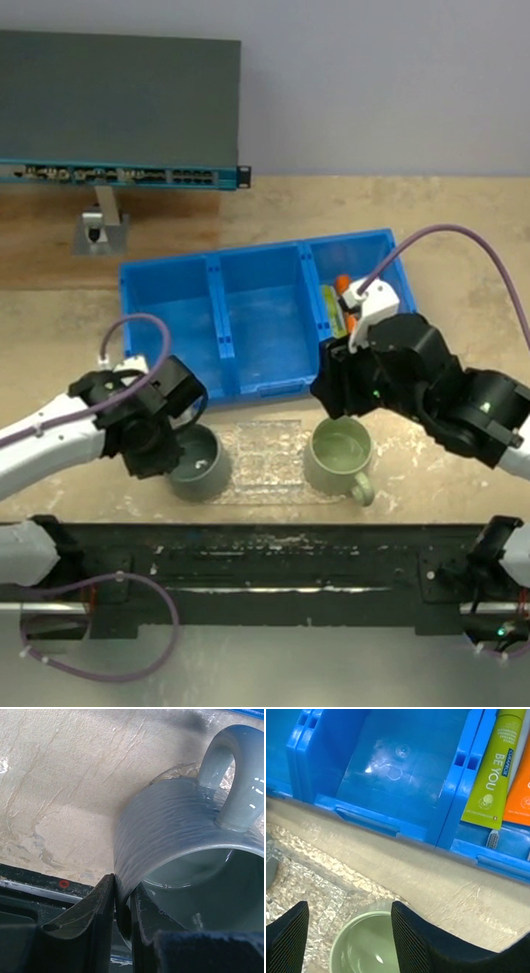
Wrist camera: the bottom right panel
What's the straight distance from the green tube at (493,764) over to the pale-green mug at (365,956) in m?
Approx. 0.25 m
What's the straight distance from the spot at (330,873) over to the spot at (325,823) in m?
Approx. 0.10 m
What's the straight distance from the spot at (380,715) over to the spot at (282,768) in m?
Approx. 0.15 m
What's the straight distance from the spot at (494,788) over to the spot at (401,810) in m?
Approx. 0.11 m
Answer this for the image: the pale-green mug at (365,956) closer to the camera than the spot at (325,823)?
Yes
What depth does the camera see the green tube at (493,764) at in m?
Approx. 0.34 m
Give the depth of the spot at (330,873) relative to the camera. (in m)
Approx. 0.29 m
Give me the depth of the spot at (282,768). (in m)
Approx. 0.38 m
